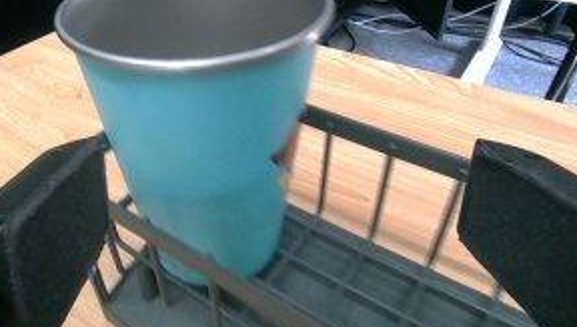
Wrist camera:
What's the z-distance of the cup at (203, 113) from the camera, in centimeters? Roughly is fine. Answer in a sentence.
Relative to the camera, the cup at (203, 113) sits at a depth of 11cm.
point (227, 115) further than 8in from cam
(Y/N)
N
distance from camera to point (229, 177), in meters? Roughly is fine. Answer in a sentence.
The estimated depth of point (229, 177) from the camera is 0.14m.
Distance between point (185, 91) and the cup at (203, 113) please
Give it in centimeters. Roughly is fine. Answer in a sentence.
Taking depth into account, point (185, 91) and the cup at (203, 113) are 1cm apart.
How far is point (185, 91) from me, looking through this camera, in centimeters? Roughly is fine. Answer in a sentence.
The z-distance from the camera to point (185, 91) is 11cm.
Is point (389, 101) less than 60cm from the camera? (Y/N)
Y
